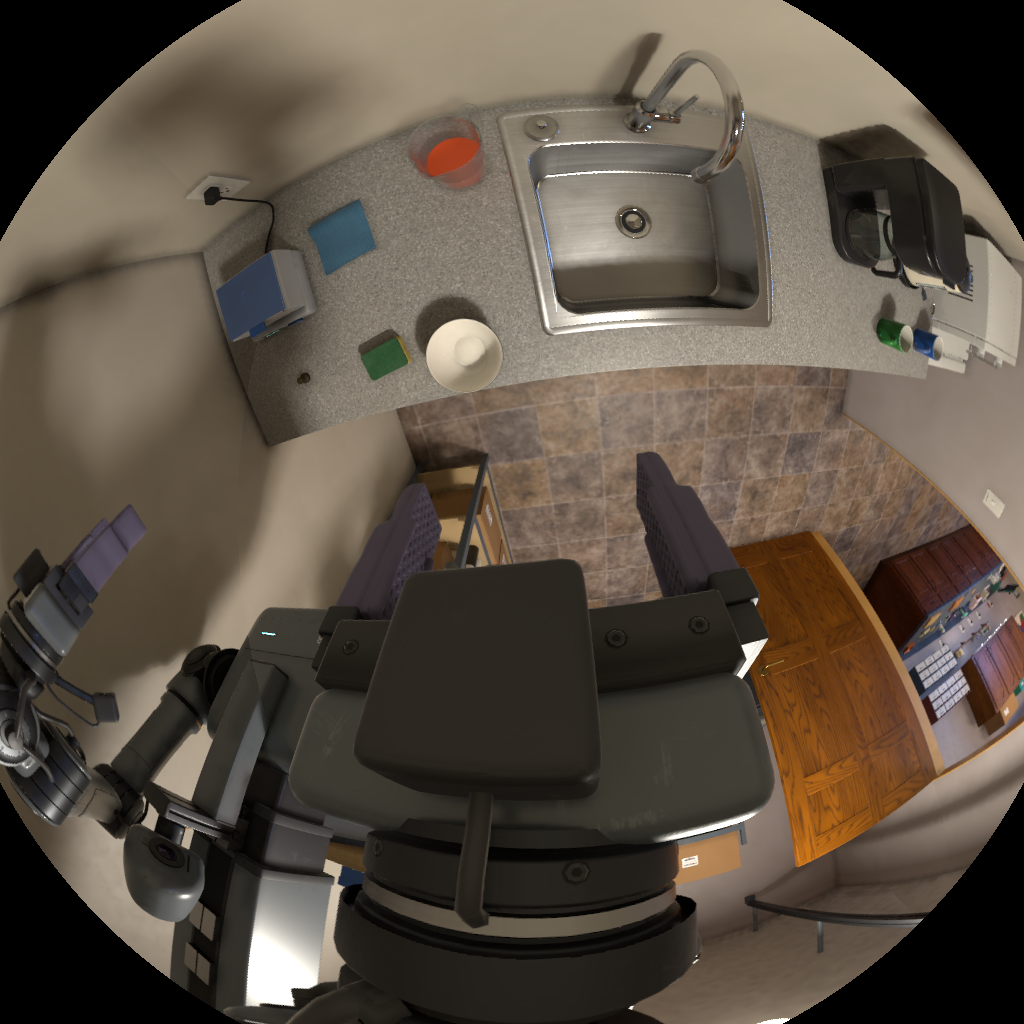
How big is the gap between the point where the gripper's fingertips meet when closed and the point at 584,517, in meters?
1.918

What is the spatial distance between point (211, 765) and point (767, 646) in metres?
2.209

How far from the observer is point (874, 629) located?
3.922 feet

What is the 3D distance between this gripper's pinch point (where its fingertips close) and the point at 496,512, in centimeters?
173.7

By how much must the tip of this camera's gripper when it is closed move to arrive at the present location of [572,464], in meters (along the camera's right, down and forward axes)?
(0.313, -0.244, 1.669)

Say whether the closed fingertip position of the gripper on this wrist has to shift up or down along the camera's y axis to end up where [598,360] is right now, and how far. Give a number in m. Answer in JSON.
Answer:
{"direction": "up", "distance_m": 0.305}

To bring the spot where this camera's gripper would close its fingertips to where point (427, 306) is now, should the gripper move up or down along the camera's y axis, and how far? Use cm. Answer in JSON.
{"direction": "up", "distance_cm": 40.7}

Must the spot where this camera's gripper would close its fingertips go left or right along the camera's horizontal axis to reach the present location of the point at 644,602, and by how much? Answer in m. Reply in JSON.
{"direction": "right", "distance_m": 0.019}

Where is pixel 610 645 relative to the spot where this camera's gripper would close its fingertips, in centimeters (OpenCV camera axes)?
(1.0, 3.5, -9.4)

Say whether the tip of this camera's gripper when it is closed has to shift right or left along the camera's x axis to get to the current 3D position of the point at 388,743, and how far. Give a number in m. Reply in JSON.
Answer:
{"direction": "left", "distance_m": 0.024}

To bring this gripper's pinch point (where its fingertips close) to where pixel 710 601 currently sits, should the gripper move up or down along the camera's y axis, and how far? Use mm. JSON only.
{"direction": "down", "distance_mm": 28}

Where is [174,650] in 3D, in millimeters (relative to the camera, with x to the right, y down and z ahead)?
(-696, 286, 437)

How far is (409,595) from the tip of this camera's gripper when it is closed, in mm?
108

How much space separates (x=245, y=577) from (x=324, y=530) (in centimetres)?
37.8

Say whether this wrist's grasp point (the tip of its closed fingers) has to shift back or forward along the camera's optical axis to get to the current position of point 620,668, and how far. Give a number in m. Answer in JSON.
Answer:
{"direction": "back", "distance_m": 0.099}

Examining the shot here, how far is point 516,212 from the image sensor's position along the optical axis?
488 millimetres

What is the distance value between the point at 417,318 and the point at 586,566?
1.938m

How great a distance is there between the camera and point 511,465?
1.852m

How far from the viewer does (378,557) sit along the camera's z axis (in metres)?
0.116

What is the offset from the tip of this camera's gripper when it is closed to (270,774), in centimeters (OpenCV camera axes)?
(-32.5, 35.2, 12.7)
